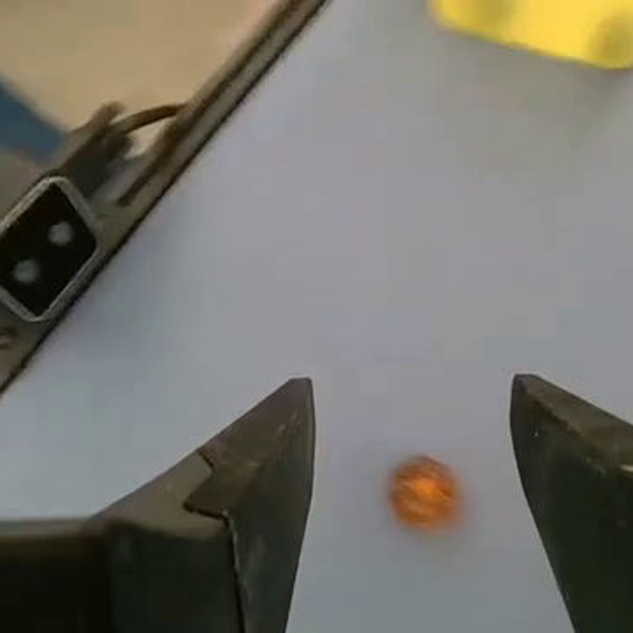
<question>Report fingertip-to-tiny orange pumpkin range. (Unit: centimeters) A rough figure will do. Just the number.</question>
<answer>10</answer>
